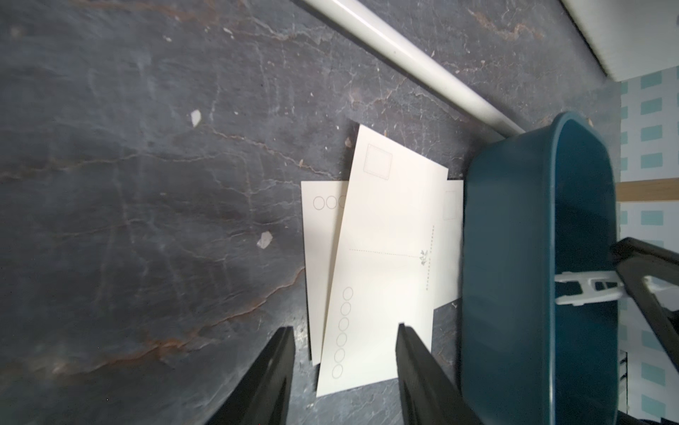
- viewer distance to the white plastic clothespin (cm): 20
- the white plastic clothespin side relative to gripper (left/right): right
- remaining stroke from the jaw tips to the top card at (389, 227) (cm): 7
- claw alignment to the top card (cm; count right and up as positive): [3, 1]
